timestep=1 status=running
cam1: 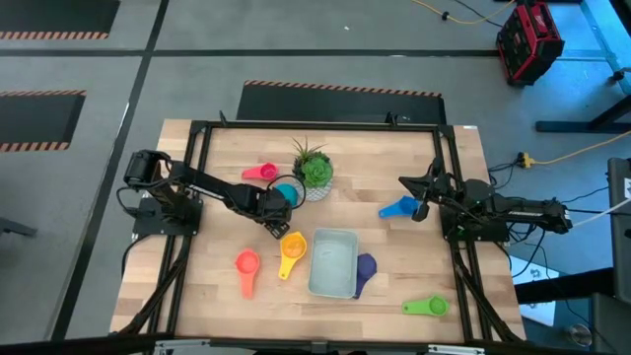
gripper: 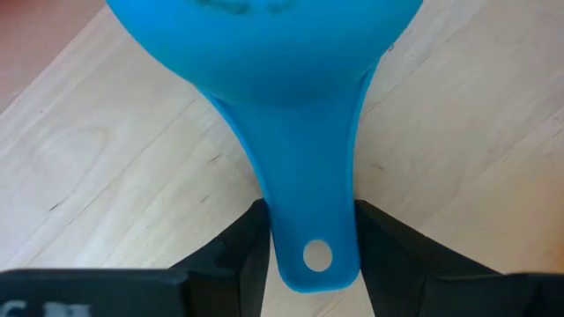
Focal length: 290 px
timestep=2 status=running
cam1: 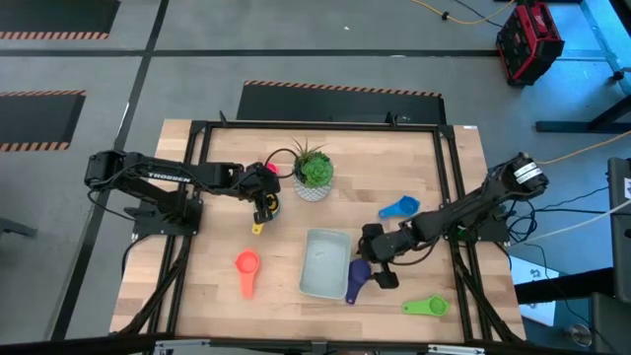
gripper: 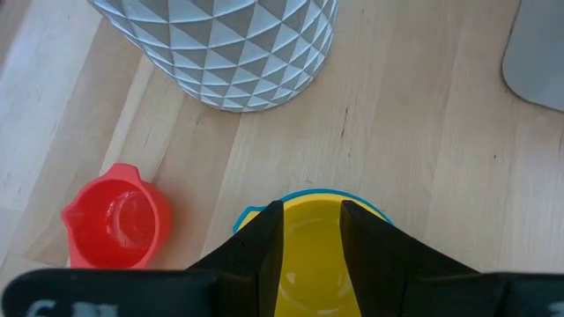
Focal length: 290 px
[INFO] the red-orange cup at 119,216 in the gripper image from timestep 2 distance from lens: 19.7 cm
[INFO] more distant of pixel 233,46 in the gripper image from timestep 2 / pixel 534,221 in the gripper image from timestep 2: Pixel 534,221 in the gripper image from timestep 2
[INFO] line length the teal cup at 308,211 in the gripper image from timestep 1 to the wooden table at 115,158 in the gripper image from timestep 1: 7.2 cm
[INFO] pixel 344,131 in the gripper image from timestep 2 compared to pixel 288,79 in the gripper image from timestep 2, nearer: Pixel 288,79 in the gripper image from timestep 2
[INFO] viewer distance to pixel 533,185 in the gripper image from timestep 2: 18.9 cm
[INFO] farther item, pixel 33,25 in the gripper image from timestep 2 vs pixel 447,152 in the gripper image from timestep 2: Pixel 33,25 in the gripper image from timestep 2
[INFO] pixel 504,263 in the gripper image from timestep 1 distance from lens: 10.9 cm
